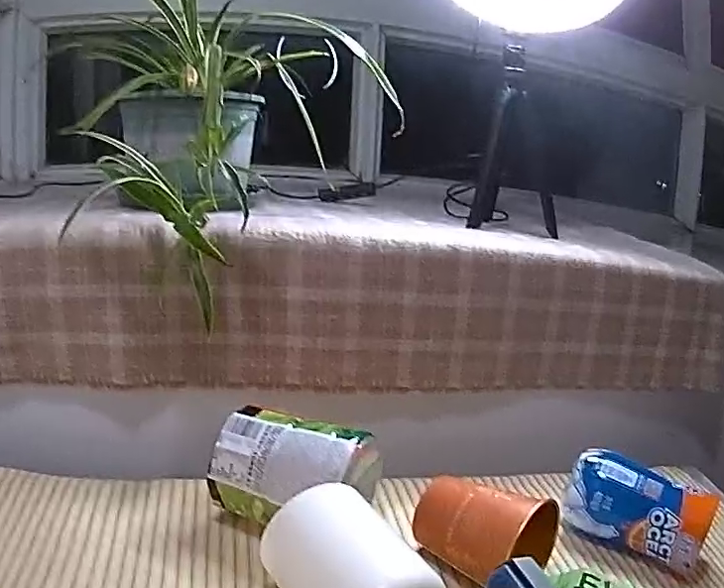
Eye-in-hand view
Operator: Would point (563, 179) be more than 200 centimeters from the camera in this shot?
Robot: no
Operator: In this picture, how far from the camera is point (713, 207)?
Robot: 147.7 centimeters
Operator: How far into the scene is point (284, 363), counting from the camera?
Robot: 49.6 centimeters
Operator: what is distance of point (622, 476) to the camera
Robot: 41.8 centimeters
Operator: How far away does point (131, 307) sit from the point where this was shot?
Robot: 45.3 centimeters
